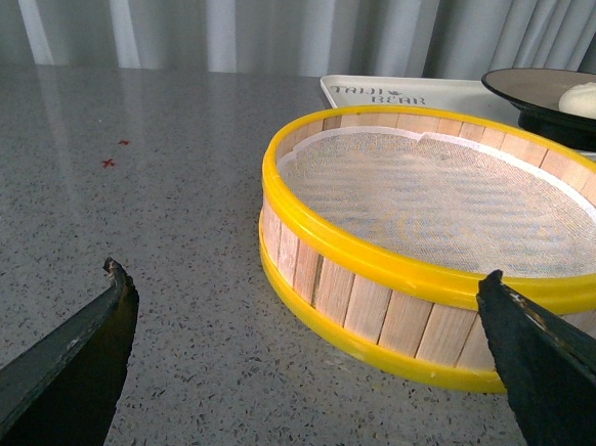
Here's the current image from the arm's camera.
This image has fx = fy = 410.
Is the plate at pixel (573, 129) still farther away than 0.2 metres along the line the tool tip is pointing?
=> Yes.
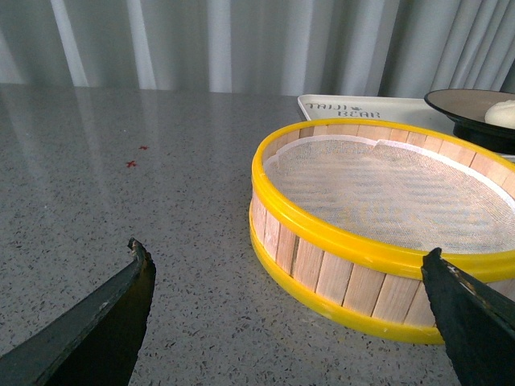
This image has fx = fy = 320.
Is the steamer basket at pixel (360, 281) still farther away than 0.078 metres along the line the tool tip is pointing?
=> No.
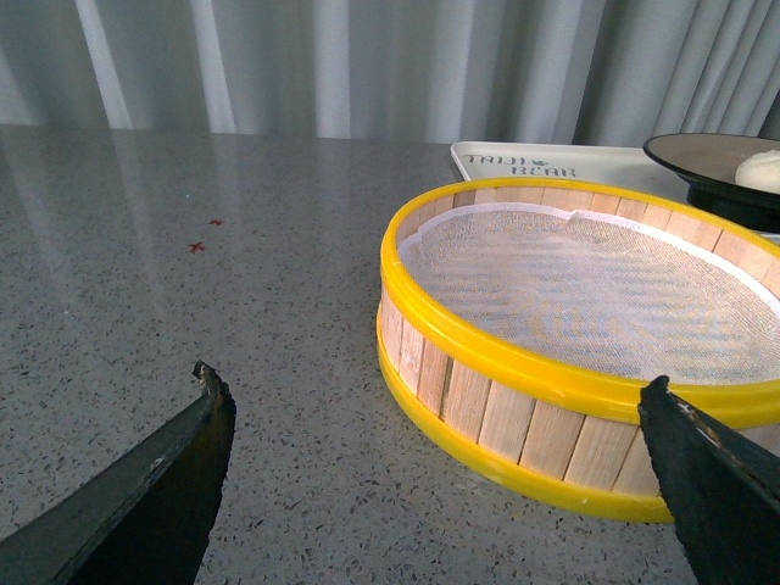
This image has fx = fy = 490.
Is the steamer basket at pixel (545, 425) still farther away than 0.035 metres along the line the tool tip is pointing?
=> Yes.
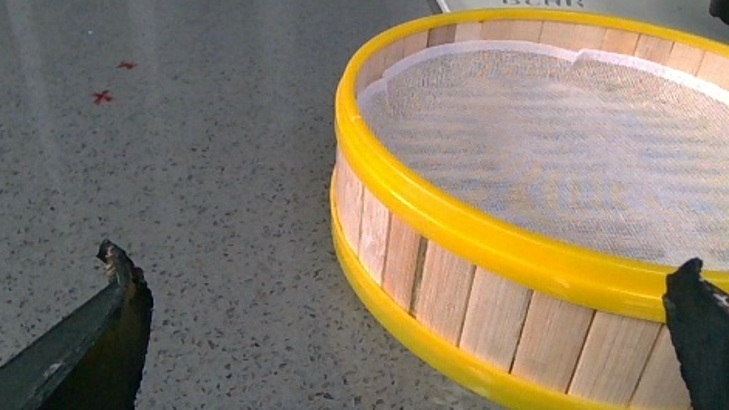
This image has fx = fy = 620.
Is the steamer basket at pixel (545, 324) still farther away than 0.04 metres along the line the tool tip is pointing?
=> Yes.
